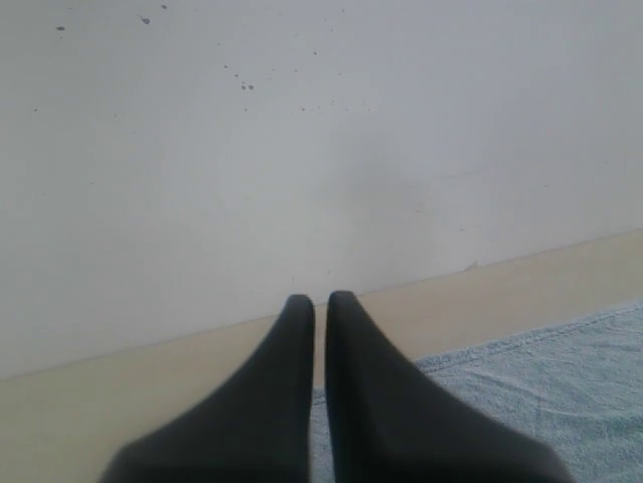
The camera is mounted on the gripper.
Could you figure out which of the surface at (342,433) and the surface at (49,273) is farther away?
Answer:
surface at (49,273)
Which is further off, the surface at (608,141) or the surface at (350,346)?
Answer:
surface at (608,141)
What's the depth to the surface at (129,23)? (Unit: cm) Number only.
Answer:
58.3
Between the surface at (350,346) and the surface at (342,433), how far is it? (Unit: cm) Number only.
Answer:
1.7
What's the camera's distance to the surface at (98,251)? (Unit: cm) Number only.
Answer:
64.0
